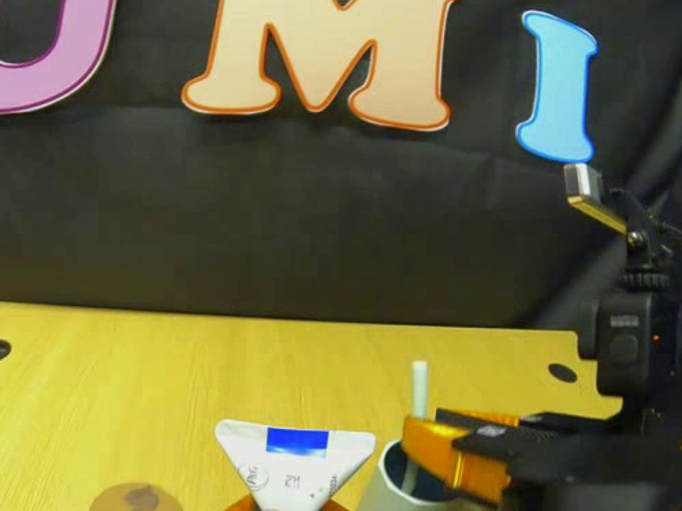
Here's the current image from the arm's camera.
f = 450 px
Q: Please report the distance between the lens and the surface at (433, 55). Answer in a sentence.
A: The camera is 525 millimeters from the surface at (433, 55).
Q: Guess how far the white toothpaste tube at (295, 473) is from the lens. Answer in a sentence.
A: The white toothpaste tube at (295, 473) sits about 117 millimeters away.
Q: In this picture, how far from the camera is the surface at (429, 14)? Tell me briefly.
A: Looks like 496 millimeters.
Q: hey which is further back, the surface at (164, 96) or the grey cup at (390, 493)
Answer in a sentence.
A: The surface at (164, 96) is more distant.
